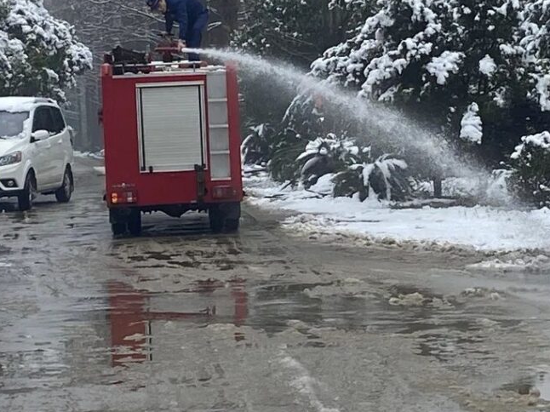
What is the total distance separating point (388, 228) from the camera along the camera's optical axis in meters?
17.1

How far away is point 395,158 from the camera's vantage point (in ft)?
66.2

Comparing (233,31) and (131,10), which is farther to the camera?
(131,10)

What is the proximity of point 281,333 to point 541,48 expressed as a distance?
41.1 feet

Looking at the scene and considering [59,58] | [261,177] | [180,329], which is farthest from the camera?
[59,58]

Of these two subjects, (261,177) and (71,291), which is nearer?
(71,291)

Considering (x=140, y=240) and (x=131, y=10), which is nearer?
(x=140, y=240)

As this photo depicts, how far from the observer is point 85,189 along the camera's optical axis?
2873 centimetres

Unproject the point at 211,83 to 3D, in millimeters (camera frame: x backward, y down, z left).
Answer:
(-17484, -1643, 852)

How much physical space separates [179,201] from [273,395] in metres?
9.51

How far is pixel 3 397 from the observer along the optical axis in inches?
335

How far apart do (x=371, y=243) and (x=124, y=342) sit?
20.5 feet

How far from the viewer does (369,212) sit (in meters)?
19.2

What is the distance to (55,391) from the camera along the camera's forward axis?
8629 millimetres

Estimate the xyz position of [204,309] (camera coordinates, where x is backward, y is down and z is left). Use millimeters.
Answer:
(-11615, 923, 626)

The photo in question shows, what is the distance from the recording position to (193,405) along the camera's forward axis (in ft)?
26.5

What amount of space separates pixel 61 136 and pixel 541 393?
18425mm

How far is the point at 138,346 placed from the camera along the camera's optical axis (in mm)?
10053

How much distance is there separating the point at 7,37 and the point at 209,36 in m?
7.44

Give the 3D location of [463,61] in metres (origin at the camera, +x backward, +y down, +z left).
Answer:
(-19.46, -2.18, -2.84)

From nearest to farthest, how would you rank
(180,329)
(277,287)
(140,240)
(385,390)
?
(385,390), (180,329), (277,287), (140,240)

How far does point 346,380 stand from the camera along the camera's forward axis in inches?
337

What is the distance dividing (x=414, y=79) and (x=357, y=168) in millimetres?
1710
